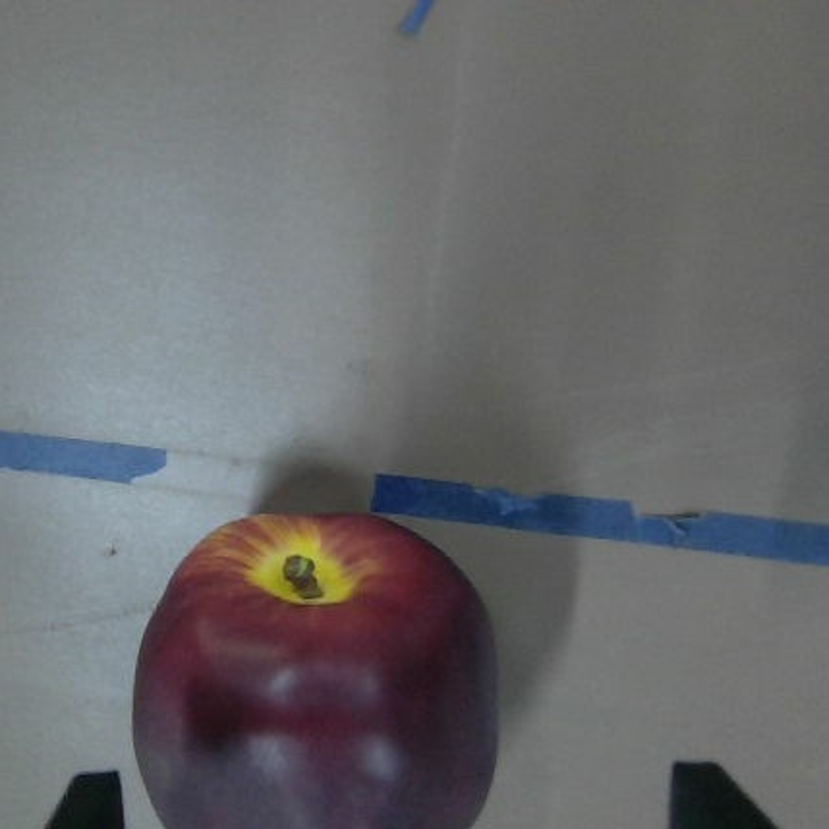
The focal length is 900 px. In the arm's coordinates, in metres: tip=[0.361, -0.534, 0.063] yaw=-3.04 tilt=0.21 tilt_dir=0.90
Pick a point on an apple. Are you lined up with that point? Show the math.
Apple: at (314, 700)
Going straight down, the gripper lands at: (390, 787)
Gap right in the picture ≈ -0.013 m
Gap up in the picture ≈ 0.017 m
Picture right, in the arm's axes = (cos(yaw), sin(yaw)) = (cos(-3.04), sin(-3.04)) = (-0.995, -0.101)
Picture up, in the arm's axes = (-sin(yaw), cos(yaw)) = (0.101, -0.995)
Move = gap right × picture right + gap up × picture up = -0.013 × (-0.995, -0.101) + 0.017 × (0.101, -0.995) = (0.015, -0.016) m
Target = tip + move = (0.361, -0.534) + (0.015, -0.016) = (0.376, -0.550) m
Length of the move = √(0.015² + (-0.016)²) = 0.022 m
Lined up (within 0.02 m)? 0.022 ≥ 0.02, so no
